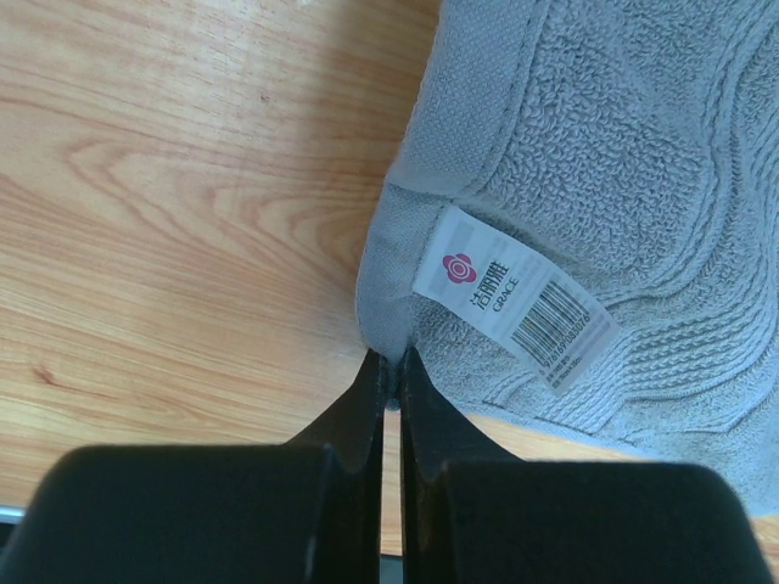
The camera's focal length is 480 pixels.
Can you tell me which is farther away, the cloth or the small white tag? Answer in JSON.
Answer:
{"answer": "small white tag"}
